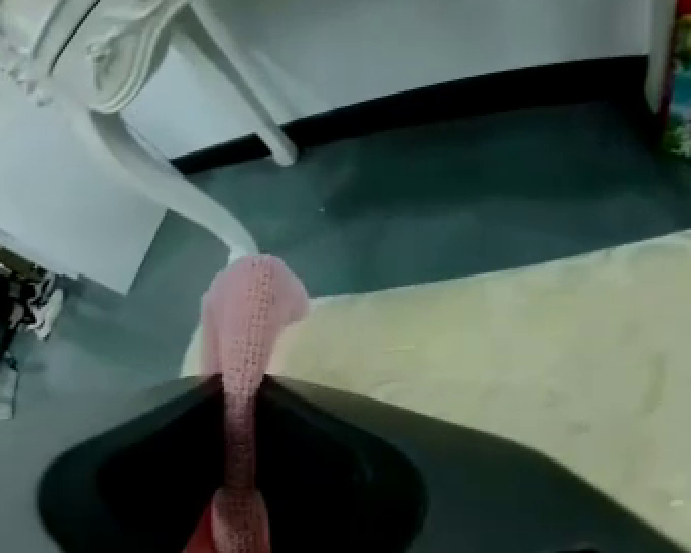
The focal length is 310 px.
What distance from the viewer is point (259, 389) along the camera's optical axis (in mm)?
101

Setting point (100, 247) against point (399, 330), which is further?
point (100, 247)

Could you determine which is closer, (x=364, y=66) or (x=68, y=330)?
(x=364, y=66)

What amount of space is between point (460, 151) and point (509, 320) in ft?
2.151

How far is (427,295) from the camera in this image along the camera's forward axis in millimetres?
142

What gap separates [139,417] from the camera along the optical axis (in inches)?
2.46

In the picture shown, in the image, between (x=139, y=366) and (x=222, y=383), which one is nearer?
(x=222, y=383)

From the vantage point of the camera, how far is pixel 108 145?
0.340 meters

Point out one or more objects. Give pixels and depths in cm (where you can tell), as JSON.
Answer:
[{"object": "pink cloth", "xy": [244, 328], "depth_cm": 10.2}, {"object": "cream cushion", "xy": [580, 350]}]

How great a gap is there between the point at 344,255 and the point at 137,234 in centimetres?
81.1

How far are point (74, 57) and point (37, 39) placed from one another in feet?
0.157

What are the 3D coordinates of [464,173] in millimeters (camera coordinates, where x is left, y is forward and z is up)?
(-264, 654, 211)

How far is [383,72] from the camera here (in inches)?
24.52

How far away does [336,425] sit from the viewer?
7.8 centimetres

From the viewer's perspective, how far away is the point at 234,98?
61.9 centimetres

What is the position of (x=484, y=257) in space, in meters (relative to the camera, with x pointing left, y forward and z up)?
(-0.257, 0.577, 0.030)

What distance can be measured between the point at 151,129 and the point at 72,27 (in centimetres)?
90.5

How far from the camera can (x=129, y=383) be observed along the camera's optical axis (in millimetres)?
776
